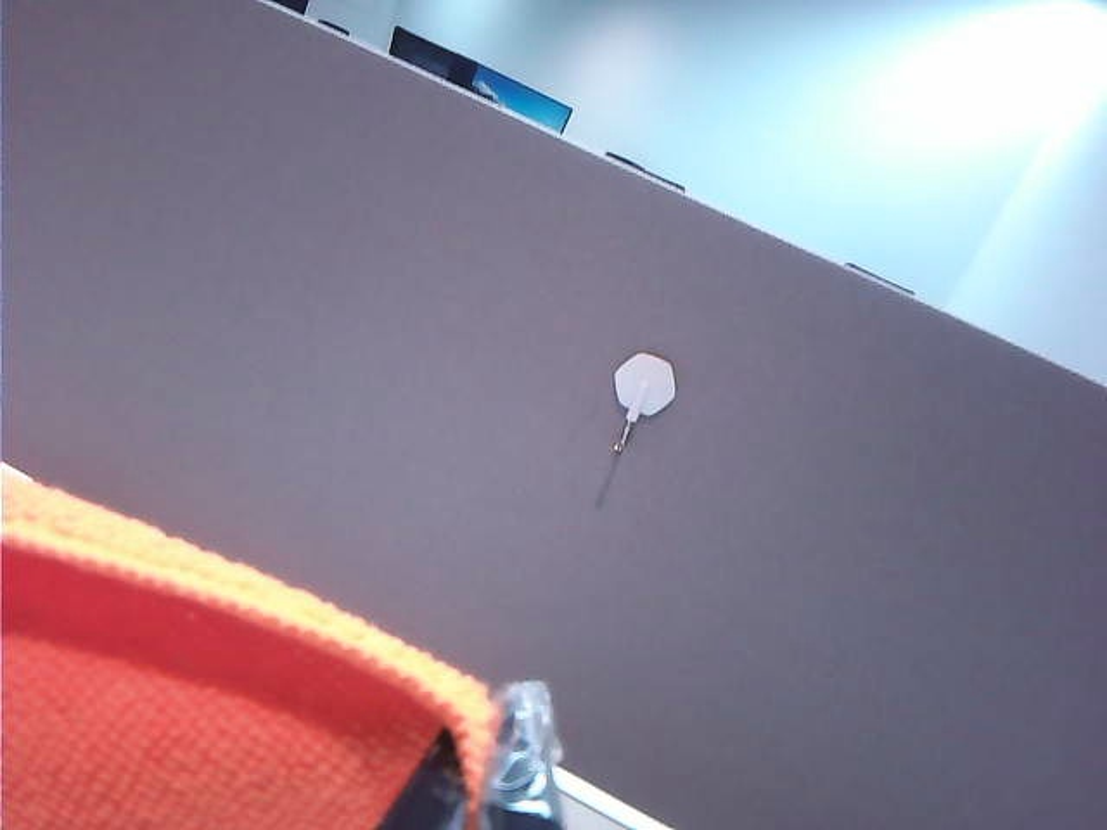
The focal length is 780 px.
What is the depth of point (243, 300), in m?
0.436
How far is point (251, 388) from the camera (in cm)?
44.7
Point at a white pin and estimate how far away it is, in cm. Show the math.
Pixel: (644, 379)
Opposite edges: (614, 380), (649, 414)
Size in the image = √((649 - 614)² + (414 - 380)²) = 49 px
Actual size ≈ 2.5 cm
Distance from the camera = focal length · actual size / size in the image = 780 · 2.5 / 49 = 39.8 cm
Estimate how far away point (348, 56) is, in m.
0.390
